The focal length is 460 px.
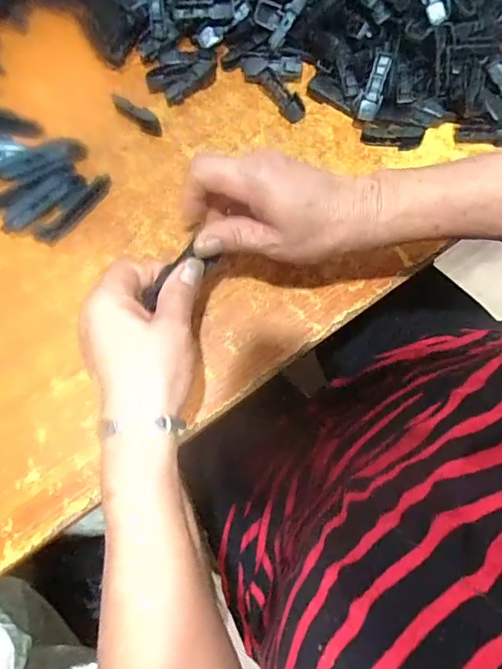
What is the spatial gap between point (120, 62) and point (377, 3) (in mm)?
223

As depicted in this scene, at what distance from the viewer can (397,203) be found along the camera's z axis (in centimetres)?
28.3

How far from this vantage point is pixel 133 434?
0.838 ft

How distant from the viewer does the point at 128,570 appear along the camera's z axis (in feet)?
0.768

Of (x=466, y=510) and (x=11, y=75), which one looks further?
(x=11, y=75)

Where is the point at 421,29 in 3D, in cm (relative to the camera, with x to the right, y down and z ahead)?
(13.7, -24.5, 37.4)

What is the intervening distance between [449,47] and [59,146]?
0.332m

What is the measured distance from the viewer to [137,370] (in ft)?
0.879

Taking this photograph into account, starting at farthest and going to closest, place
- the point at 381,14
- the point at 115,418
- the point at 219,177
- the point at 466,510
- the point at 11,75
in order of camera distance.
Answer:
the point at 11,75 > the point at 381,14 > the point at 219,177 > the point at 115,418 > the point at 466,510

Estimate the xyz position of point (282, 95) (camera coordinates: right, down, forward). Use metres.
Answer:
(0.027, -0.209, 0.405)

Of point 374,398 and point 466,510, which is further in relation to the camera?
point 374,398

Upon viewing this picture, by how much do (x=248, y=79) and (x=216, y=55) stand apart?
0.127 ft

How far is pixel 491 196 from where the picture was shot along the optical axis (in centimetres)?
27.3

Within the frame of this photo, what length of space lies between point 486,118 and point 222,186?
0.827ft

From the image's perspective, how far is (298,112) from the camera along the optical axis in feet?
1.327

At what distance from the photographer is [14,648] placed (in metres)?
0.448

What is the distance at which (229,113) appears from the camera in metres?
0.408

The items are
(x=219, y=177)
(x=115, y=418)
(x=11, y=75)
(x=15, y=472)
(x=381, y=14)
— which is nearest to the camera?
(x=115, y=418)

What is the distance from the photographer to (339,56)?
0.390m

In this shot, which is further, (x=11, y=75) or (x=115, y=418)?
(x=11, y=75)

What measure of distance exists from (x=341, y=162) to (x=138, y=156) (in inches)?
6.84

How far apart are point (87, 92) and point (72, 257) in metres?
0.159

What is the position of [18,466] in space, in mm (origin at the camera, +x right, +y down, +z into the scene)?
(-169, 96, 338)
